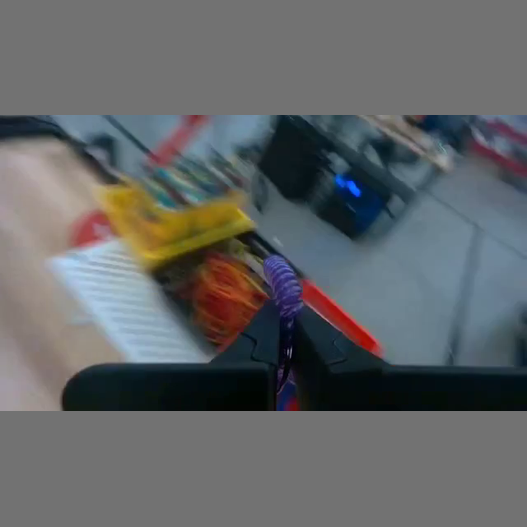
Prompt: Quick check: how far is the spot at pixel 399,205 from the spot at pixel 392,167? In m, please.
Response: roughly 0.32 meters

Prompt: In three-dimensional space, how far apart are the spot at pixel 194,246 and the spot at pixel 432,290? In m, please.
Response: About 2.60 meters.

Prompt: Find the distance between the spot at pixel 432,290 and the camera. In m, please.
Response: Maybe 2.33 meters.

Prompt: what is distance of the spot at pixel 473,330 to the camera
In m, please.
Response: I'd say 2.17 meters.

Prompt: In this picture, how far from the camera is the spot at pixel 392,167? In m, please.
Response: It's 2.15 meters away.

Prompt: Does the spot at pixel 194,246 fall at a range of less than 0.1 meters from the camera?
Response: No

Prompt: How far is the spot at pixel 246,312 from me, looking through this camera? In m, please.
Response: 0.31 meters, roughly.

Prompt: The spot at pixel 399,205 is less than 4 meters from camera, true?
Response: Yes

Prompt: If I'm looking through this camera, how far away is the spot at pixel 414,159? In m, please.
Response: I'd say 2.04 meters.

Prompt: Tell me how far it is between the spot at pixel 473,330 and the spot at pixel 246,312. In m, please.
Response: Roughly 2.61 meters.

